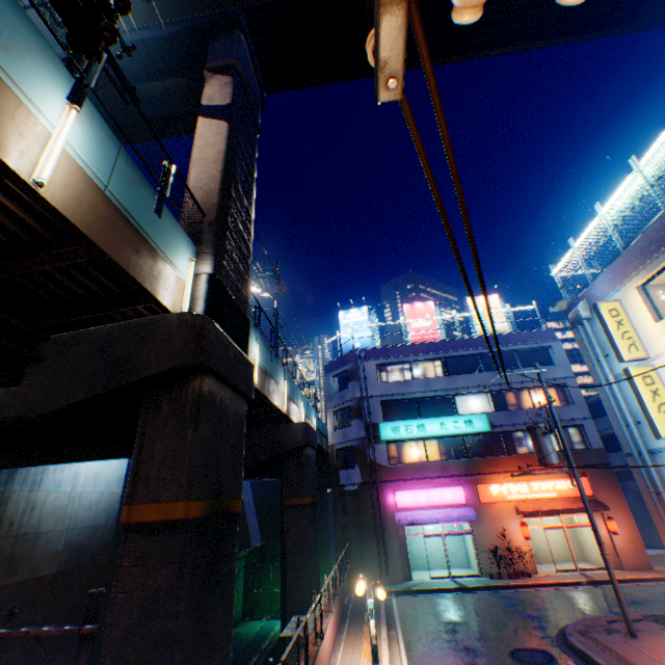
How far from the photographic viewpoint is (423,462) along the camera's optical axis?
23.2 m

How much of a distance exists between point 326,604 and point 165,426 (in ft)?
33.4

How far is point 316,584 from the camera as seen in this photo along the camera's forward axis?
18328 mm

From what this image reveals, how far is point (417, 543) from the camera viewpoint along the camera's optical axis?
24047 millimetres

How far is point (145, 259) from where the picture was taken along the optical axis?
24.3 ft

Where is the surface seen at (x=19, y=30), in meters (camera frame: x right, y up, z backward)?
(-4.63, 4.46, -4.91)

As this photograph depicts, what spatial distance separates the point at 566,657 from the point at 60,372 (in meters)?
17.2

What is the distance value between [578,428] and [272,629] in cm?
3302

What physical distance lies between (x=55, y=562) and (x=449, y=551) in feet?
75.1

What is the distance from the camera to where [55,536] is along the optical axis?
13.8 meters

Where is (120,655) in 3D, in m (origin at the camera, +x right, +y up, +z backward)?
(-3.76, -5.71, -5.89)

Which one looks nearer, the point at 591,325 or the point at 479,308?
the point at 591,325

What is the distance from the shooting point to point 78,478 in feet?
49.6

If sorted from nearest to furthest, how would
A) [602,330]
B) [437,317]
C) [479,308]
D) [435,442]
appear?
[602,330] < [435,442] < [437,317] < [479,308]

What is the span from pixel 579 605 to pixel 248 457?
1761cm

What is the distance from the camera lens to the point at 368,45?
48.3 inches

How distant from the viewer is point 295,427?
20.2 meters

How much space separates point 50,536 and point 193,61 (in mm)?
21961

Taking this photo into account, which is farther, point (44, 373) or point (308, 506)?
point (308, 506)

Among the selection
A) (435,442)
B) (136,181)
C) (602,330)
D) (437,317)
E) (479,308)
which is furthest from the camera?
(479,308)

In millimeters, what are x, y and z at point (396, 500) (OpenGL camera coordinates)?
(4324, -11355, -22500)

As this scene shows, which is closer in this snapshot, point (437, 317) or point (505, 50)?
point (505, 50)

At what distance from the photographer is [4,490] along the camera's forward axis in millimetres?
12062
